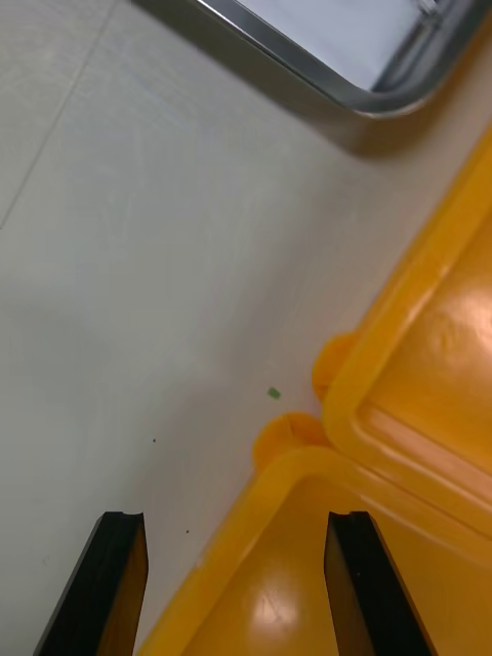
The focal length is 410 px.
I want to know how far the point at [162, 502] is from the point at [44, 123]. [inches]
That's roughly 9.4 in.
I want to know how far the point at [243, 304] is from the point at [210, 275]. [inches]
That's roughly 1.0 in.
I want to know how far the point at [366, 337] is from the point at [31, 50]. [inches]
That's roughly 9.3 in.
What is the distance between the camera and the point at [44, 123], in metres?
I'd say 0.226 m.
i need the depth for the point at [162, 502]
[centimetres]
Approximately 26.0 cm.
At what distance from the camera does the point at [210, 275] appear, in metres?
The point at [210, 275] sits about 0.238 m away.
